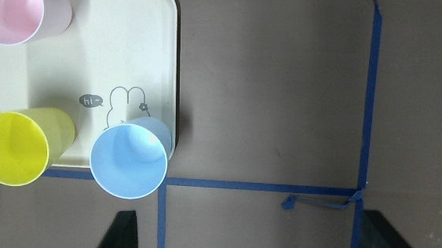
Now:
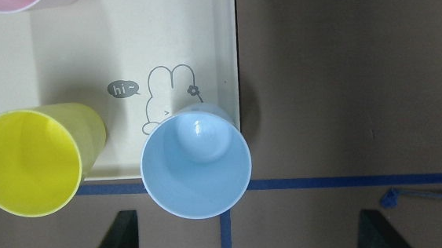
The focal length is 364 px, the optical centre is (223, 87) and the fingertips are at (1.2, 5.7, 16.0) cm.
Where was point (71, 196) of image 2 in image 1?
[40, 174]
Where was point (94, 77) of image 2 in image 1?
[70, 90]
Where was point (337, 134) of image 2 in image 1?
[252, 150]
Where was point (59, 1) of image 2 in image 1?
[48, 33]
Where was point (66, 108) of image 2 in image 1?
[44, 112]
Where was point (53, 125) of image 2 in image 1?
[33, 124]
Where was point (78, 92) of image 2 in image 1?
[57, 100]
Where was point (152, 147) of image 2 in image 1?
[102, 146]
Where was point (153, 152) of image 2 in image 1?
[102, 150]
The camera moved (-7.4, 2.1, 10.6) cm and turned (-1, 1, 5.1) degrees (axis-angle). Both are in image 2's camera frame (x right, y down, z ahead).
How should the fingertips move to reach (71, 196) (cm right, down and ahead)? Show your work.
Match in image 1: (40, 174)
Lens distortion: small
Without the rotation = (40, 174) rotated by (1, -1, -5.1) degrees = (41, 184)
Parallax in x = 41 - 71 = -30 px
Pixels from centre = 41 - 223 = -182 px
Depth = (focal length × move right - pixels from centre × move ahead) / parallax = (364 × (-7.4) - (-182) × 10.6) / (-30) = (-2693.6 - (-1929.2)) / (-30) = -764.4 / (-30) = 25.5 cm
Right of the camera = (x - centre x) × depth / focal length = (71 - 223) × 25.5 / 364 = -10.6 cm
Down from the camera = (y - centre y) × depth / focal length = (196 - 87) × 25.5 / 364 = 7.6 cm
From the fingertips = (right, down, depth) - fingertips = (-10.6, 7.6, 25.5) - (1.2, 5.7, 16.0) = (-11.8, 1.9, 9.5) cm
Between the fingers? no
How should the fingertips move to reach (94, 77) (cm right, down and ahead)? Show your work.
Match in image 1: (70, 90)
Lens distortion: small
Without the rotation = (70, 90) rotated by (1, -1, -5.1) degrees = (63, 98)
Parallax in x = 63 - 94 = -31 px
Pixels from centre = 63 - 223 = -160 px
Depth = (focal length × move right - pixels from centre × move ahead) / parallax = (364 × (-7.4) - (-160) × 10.6) / (-31) = (-2693.6 - (-1696)) / (-31) = -997.6 / (-31) = 32.2 cm
Right of the camera = (x - centre x) × depth / focal length = (94 - 223) × 32.2 / 364 = -11.4 cm
Down from the camera = (y - centre y) × depth / focal length = (77 - 87) × 32.2 / 364 = -0.9 cm
From the fingertips = (right, down, depth) - fingertips = (-11.4, -0.9, 32.2) - (1.2, 5.7, 16.0) = (-12.6, -6.6, 16.2) cm
Between the fingers? no
